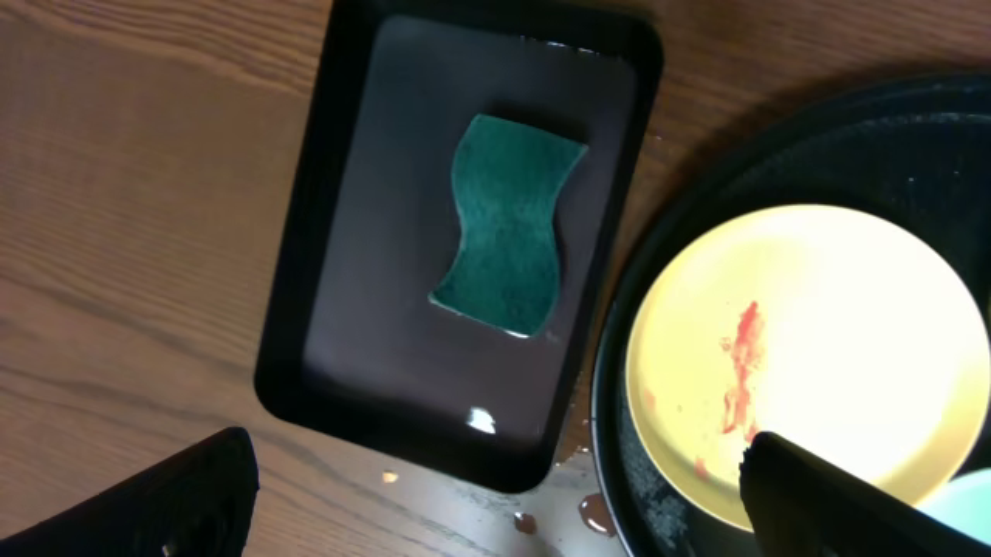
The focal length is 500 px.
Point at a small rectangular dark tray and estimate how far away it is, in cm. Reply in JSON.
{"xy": [380, 372], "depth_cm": 33.4}
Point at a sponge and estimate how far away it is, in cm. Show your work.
Location: (514, 160)
Edges: (487, 324), (525, 125)
Span in the image = sqrt((525 - 487)^2 + (324 - 125)^2) = 203 px
Physical span: about 11.5 cm
Distance = focal length * physical span / span in the image = 500 * 11.5 / 203 = 28.3 cm
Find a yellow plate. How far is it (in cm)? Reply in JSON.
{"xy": [810, 338], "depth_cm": 28.7}
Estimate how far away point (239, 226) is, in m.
0.346
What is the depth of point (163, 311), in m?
0.359
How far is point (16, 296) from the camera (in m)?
0.378
